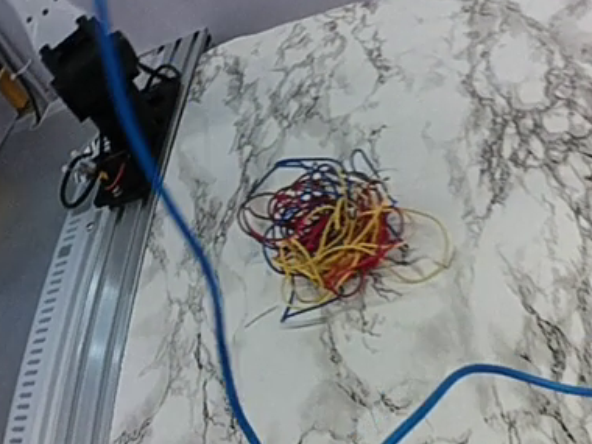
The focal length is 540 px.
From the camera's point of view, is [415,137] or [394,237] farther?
[415,137]

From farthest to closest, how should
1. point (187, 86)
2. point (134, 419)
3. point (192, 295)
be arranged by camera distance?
1. point (187, 86)
2. point (192, 295)
3. point (134, 419)

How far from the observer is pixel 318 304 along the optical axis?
363 mm

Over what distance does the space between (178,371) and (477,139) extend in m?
0.29

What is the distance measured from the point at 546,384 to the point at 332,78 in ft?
1.20

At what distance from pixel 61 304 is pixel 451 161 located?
37.1 cm

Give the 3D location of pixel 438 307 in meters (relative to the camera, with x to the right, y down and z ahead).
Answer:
(0.090, 0.054, 0.328)

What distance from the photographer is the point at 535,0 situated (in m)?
0.49

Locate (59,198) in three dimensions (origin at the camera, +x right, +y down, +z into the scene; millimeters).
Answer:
(-280, -28, 596)

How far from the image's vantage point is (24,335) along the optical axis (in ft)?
1.54

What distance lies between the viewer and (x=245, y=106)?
555 mm

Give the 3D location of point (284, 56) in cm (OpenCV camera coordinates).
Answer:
(-1.5, -18.7, 59.2)

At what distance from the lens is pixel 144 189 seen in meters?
0.53

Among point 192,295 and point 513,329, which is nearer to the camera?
point 513,329

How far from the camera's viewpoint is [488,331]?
305 millimetres

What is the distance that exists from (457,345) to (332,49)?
0.37m

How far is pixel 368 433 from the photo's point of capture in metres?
0.29

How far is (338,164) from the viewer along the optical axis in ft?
1.45

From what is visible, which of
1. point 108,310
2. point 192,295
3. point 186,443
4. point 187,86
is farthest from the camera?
point 187,86

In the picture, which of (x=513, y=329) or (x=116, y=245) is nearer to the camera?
(x=513, y=329)

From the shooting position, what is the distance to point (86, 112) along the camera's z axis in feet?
1.69

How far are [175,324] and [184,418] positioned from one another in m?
0.08

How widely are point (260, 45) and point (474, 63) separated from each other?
276 millimetres
